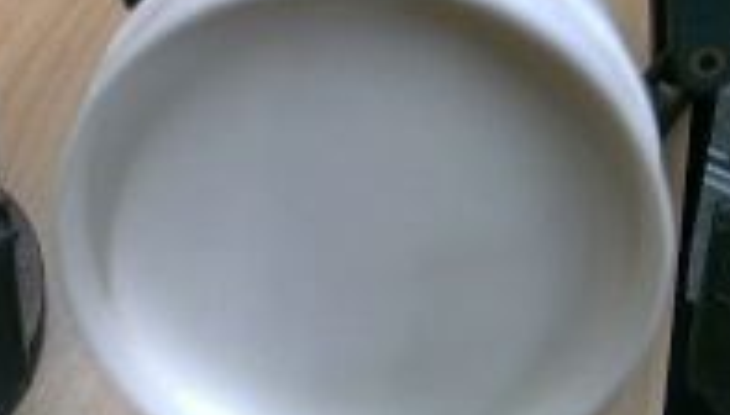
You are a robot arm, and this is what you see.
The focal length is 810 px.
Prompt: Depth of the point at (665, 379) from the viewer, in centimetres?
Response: 27.8cm.

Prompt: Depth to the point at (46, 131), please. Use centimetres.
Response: 26.8cm.

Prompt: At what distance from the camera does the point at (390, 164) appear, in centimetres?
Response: 8.5cm.

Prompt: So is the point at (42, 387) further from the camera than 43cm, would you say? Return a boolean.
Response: False

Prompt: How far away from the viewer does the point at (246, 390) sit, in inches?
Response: 3.9in.

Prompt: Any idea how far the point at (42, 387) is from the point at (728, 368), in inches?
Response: 7.1in.

